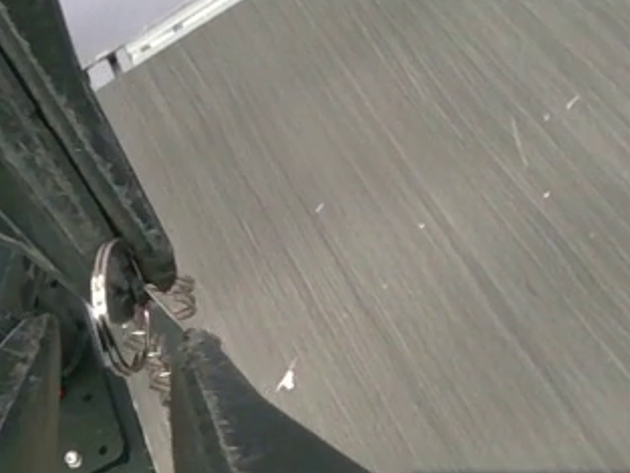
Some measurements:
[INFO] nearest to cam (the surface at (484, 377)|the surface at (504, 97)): surface at (484, 377)
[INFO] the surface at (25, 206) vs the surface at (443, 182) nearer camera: surface at (25, 206)
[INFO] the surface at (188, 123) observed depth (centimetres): 67
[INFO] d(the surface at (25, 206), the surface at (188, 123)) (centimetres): 52
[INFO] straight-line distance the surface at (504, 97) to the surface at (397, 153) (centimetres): 7
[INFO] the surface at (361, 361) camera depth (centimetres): 53
